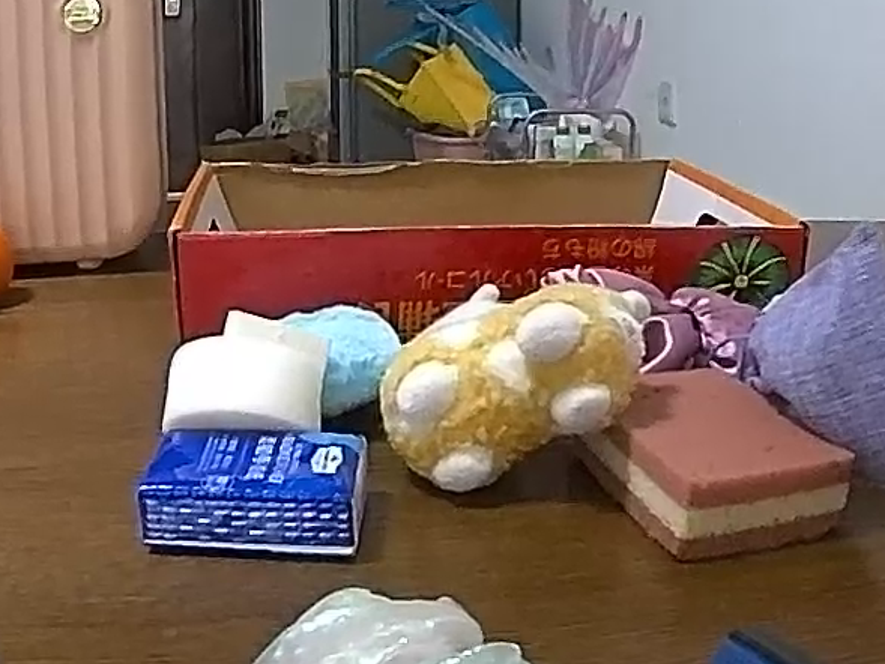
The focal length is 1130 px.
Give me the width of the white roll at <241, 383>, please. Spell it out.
four centimetres
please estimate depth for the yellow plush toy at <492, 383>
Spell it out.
forty centimetres
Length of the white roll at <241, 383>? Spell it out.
six centimetres
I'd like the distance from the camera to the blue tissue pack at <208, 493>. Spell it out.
thirty-seven centimetres
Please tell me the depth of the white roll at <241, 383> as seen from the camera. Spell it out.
forty-one centimetres
